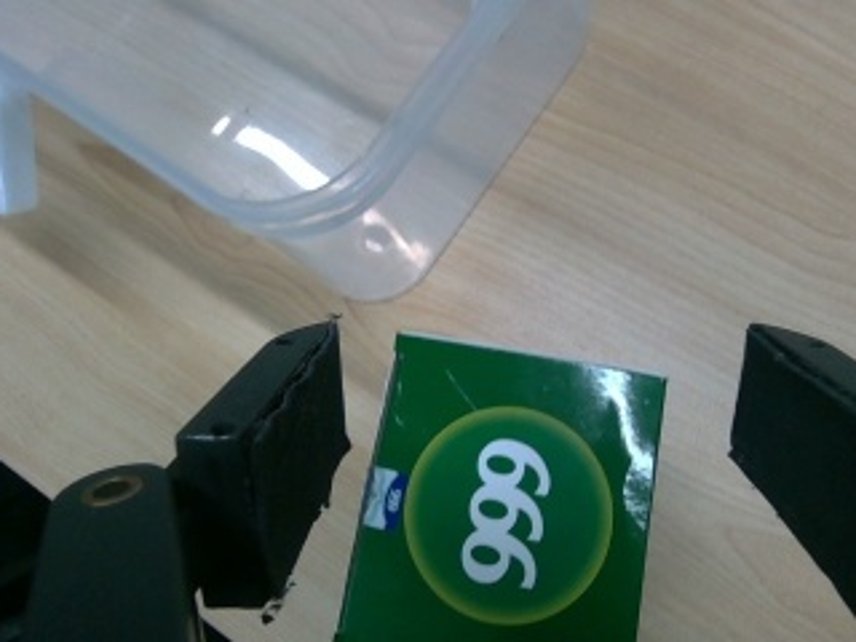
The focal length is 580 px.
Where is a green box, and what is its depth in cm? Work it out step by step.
Location: (498, 555)
Edge pixels: (370, 487), (649, 522)
Apparent span = √((649 − 370)² + (522 − 487)²) = 281 px
Physical span ≈ 7.2 cm
Depth = focal length × physical span ÷ apparent span = 580 × 7.2 ÷ 281 = 14.9 cm
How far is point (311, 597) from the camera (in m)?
0.22
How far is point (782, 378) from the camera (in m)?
0.09
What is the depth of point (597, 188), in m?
0.25
